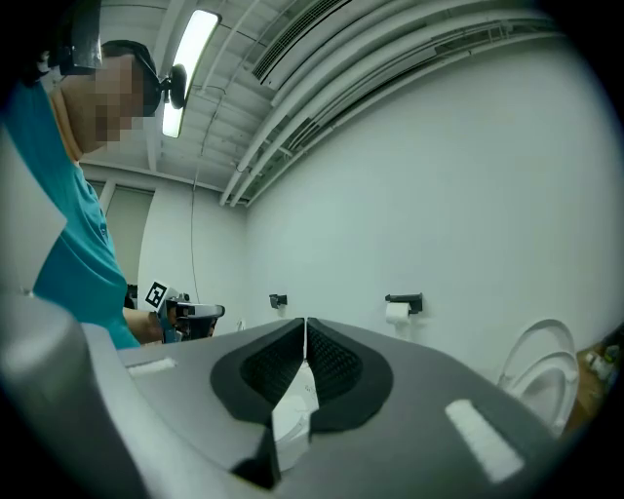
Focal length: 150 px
The holder @ <406, 300> appears at a camera distance of 0.59 m.
From where the picture was taken, pixel <220, 212> is about 2.21 m away.
From the lens, pixel <437, 265> is about 0.58 m away.
Measured from the camera, pixel <267, 121> is 1.04 m away.
Relative to the camera, pixel <174, 276> sits at a depth of 1.56 m.
